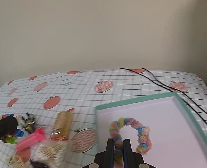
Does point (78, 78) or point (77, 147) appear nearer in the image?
point (77, 147)

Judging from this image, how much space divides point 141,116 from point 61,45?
493mm

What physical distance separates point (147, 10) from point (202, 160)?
0.50 meters

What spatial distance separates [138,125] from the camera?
0.13 metres

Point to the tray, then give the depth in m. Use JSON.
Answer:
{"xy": [198, 126], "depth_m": 0.207}

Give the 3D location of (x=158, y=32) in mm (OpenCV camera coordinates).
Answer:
(207, -214, 431)

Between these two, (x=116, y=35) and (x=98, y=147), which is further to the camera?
(x=116, y=35)

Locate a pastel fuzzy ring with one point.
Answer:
(131, 125)

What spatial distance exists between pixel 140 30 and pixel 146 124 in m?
0.36

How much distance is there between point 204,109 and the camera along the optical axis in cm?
27.1

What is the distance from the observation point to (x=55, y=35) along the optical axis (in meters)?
0.55

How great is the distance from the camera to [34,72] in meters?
0.73

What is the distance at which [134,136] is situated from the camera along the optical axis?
0.25 metres

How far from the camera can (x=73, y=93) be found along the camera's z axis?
44.0cm

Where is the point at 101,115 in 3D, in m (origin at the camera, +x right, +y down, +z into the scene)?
(-0.007, 0.082, 0.326)

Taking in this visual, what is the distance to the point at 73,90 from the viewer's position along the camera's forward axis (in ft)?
1.51

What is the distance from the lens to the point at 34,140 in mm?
276

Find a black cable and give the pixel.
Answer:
(196, 112)

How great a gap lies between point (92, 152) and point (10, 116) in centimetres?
18.9

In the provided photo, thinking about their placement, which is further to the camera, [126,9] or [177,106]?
[126,9]
